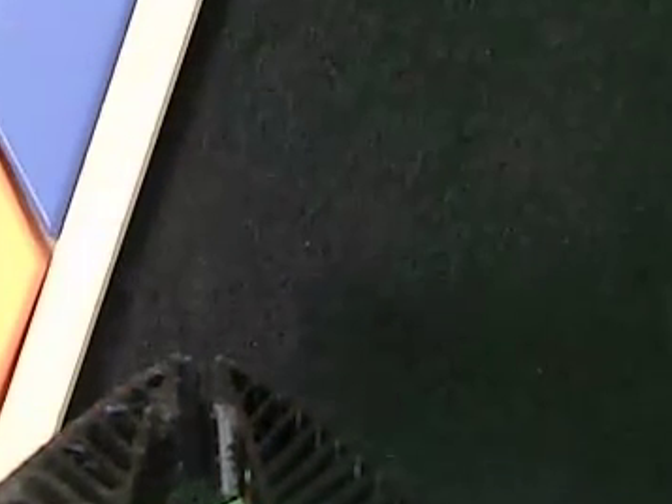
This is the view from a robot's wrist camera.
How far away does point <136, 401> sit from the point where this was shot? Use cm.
11.8 cm
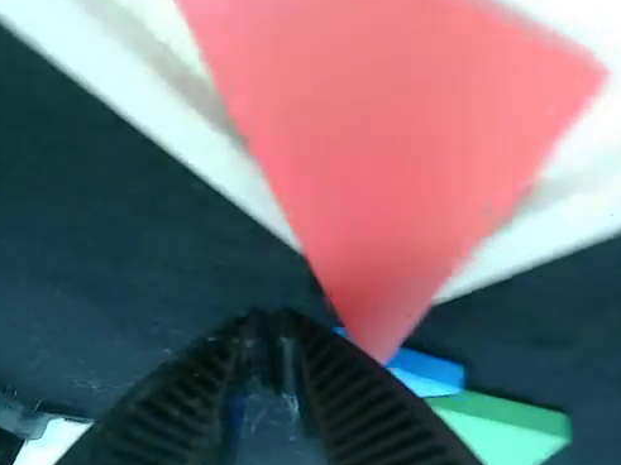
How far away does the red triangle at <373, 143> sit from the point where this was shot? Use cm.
9.8 cm
